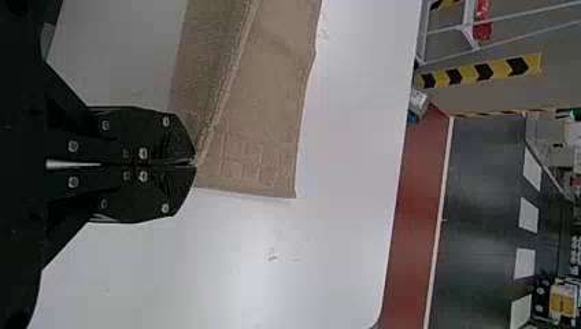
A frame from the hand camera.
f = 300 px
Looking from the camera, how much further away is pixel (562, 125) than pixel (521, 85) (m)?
3.27 metres
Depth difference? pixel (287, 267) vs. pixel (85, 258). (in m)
0.17 metres
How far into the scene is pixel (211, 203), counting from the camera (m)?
0.35 metres
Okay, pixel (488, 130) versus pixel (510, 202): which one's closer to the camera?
Pixel (488, 130)
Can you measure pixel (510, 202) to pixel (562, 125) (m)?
1.91 metres
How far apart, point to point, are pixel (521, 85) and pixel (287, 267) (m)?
2.37 metres
